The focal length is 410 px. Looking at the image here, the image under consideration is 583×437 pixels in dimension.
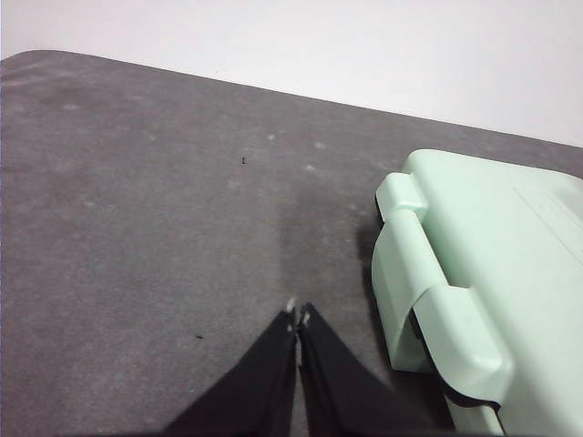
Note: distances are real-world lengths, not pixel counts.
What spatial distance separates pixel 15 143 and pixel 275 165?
251 millimetres

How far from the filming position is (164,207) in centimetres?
35.5

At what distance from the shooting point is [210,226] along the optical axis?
345 millimetres

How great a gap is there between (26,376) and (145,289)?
0.08 m

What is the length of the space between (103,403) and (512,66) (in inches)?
28.46

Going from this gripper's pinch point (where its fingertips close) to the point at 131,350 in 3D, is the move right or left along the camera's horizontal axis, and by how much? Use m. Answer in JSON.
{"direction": "left", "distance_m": 0.096}

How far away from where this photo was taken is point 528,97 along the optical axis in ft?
2.30

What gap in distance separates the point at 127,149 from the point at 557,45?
65.6cm

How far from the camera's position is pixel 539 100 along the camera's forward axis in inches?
27.75

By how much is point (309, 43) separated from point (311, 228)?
390 millimetres

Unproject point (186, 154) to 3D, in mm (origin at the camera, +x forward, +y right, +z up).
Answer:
(439, -119, 69)

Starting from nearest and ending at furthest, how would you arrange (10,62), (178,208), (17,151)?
1. (178,208)
2. (17,151)
3. (10,62)

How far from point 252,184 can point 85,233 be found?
6.36 inches

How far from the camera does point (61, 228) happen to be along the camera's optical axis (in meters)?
0.31

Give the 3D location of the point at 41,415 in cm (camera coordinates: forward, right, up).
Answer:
(19.7, -12.3, -9.4)

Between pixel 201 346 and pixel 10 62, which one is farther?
pixel 10 62

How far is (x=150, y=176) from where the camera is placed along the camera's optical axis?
39.1cm

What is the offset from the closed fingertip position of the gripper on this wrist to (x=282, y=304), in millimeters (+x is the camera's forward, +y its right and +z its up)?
(165, -12, -30)

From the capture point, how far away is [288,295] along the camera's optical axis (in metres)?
0.30

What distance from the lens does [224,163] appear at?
1.444 feet

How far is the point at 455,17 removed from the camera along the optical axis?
0.62 meters

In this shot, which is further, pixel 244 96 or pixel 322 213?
pixel 244 96

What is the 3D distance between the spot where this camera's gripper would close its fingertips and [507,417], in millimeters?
112

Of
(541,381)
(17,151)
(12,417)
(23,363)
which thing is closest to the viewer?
(541,381)

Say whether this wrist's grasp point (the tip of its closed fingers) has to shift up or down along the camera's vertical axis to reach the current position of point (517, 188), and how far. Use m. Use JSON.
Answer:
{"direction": "up", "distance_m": 0.053}

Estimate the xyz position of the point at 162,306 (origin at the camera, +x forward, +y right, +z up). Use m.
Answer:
(0.266, -0.087, -0.056)
